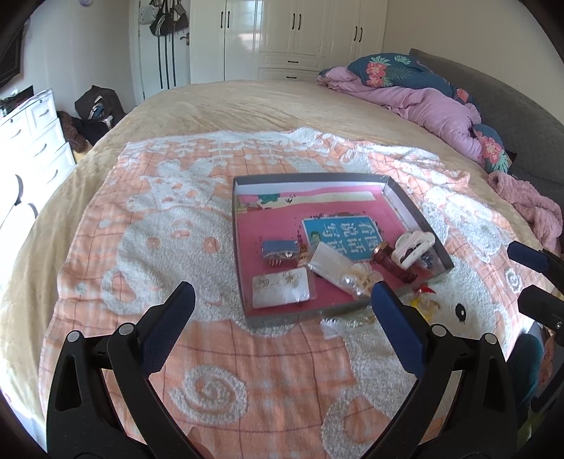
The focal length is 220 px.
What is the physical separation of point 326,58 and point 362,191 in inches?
100.53

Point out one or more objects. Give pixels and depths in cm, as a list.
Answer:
- grey shallow box [414,208]: 33.6 cm
- blue hair comb [280,250]: 25.3 cm
- earring card [281,292]: 22.6 cm

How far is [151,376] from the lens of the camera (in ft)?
0.49

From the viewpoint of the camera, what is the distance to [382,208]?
374 millimetres

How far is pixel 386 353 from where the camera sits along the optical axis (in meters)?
0.19

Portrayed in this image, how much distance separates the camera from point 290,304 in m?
0.23

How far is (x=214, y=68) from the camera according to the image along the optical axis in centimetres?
191.0

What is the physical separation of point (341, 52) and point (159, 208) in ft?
9.22

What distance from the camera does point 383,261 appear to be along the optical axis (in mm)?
257

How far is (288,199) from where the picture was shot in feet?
1.19

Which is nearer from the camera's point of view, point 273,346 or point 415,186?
point 273,346

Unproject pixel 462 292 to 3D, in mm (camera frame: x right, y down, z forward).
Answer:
(291, 108, 248)

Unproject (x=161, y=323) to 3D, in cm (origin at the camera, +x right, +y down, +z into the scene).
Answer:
(-4.9, 4.0, 7.2)

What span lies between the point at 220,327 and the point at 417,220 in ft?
1.14

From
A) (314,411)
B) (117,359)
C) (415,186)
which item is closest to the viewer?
(117,359)

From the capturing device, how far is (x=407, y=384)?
16.2 centimetres

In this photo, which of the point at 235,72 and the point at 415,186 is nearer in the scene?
the point at 415,186

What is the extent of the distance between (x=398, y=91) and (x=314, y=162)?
1.06m
